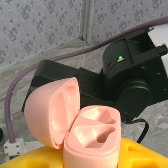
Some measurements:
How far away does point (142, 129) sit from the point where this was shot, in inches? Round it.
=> 20 inches
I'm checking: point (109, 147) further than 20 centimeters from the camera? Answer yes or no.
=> No
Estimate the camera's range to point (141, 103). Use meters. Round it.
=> 0.19 meters
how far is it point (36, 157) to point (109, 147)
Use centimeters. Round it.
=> 3 centimeters
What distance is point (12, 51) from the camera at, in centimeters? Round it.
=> 69 centimeters
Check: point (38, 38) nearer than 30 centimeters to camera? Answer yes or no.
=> No
